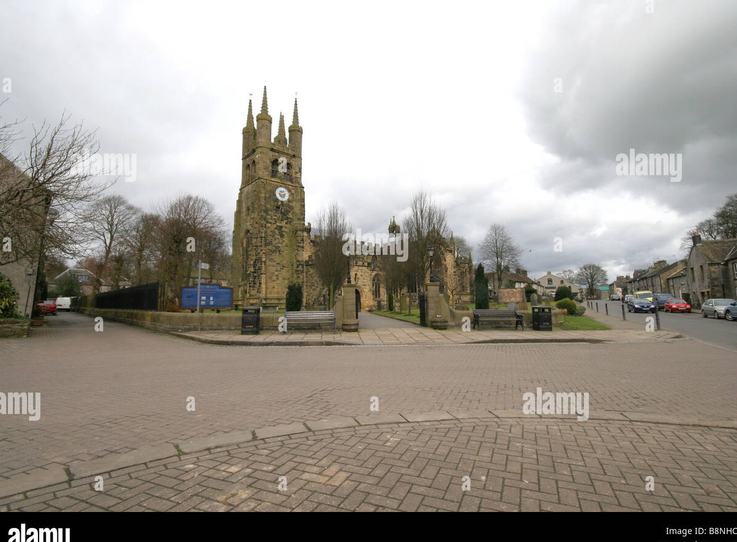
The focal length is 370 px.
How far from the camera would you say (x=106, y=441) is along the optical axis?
12.9ft

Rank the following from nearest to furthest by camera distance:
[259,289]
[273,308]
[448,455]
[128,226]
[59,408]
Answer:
[448,455] → [59,408] → [273,308] → [259,289] → [128,226]

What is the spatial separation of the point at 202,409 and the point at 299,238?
30.6m

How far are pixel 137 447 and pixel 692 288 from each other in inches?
2320

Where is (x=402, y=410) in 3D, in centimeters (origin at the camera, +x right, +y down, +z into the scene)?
(47, 192, 506)

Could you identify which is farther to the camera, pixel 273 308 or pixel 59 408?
pixel 273 308

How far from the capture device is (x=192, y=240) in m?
26.1

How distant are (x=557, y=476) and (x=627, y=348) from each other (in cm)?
1149

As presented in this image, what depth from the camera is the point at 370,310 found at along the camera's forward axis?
4222 cm

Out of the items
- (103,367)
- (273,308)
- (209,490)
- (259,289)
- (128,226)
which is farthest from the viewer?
(128,226)

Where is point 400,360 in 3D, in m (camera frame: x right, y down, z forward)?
(0.86, 2.37, 9.69)

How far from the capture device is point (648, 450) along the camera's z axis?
3603mm

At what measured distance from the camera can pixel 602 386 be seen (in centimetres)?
661

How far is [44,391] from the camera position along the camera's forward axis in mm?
6237

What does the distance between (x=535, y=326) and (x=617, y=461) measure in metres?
13.7

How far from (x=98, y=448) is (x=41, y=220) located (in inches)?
559

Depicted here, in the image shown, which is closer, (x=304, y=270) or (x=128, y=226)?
(x=304, y=270)

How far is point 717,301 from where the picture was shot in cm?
2676

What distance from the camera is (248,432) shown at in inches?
161

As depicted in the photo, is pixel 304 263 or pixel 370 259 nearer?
pixel 304 263

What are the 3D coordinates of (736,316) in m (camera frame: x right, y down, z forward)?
(23.62, 2.95, 23.05)

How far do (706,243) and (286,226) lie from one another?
1831 inches

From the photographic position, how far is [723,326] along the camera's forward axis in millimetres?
19551
